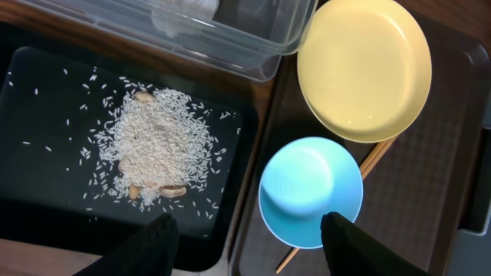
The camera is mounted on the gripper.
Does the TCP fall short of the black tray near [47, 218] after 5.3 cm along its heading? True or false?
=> true
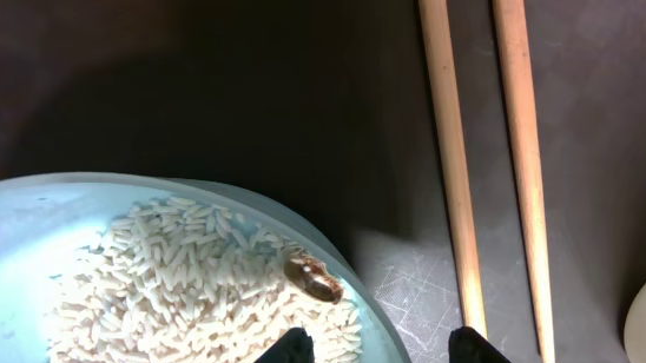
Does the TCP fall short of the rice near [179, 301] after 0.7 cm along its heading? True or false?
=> true
